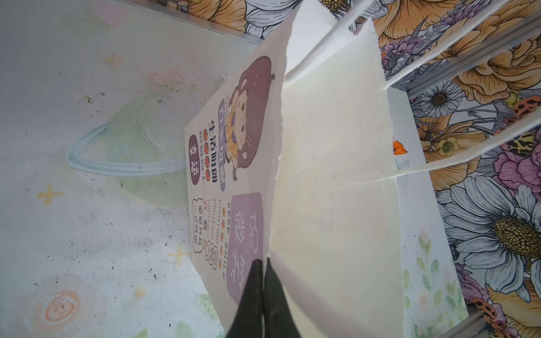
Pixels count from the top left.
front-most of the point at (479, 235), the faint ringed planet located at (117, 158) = faint ringed planet located at (117, 158)
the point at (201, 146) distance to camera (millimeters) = 231
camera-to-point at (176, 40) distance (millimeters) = 384
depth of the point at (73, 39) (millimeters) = 309
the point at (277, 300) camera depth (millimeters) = 67
